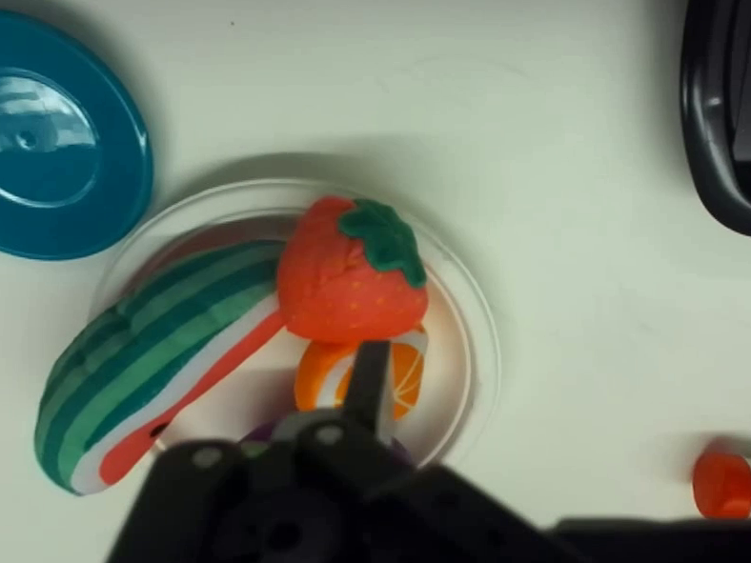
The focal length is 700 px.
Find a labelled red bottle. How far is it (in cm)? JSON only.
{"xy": [746, 490], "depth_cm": 32.9}
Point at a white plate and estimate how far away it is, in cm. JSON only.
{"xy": [259, 206], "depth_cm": 28.1}
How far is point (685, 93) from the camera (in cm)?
25.6
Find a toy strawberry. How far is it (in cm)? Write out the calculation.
Location: (352, 275)
Opposite edges: (278, 269), (423, 269)
Span in the image = 423 − 278 = 145 px
Physical span ≈ 5.2 cm
Distance from the camera = focal length × physical span / span in the image = 700 × 5.2 / 145 = 25.1 cm
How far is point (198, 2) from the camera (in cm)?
25.9
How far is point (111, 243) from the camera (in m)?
0.290
